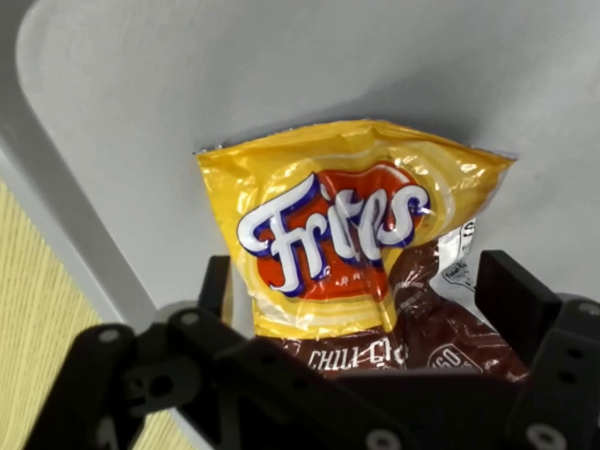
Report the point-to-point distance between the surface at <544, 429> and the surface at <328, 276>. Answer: 125 mm
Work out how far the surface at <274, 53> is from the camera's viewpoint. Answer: 171 mm
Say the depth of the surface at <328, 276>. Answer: 195 mm
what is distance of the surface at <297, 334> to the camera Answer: 208 mm
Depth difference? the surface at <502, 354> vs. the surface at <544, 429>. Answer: 108 mm
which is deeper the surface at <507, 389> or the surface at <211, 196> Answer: the surface at <211, 196>
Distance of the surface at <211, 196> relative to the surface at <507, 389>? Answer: 134 mm
